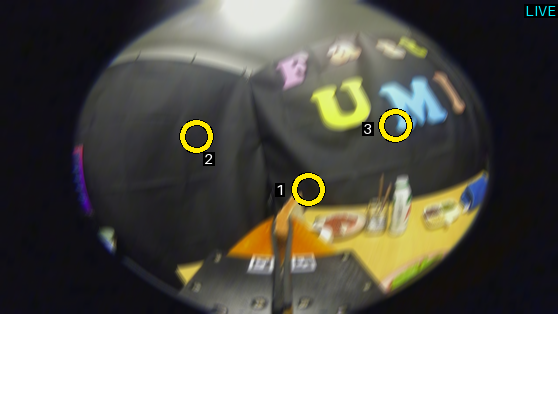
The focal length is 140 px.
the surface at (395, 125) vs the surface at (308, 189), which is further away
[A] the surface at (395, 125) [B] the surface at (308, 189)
[B]

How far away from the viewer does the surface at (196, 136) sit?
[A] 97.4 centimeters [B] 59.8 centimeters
[B]

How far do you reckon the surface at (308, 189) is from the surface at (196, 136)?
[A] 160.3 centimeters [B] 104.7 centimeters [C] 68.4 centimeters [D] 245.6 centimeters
[C]

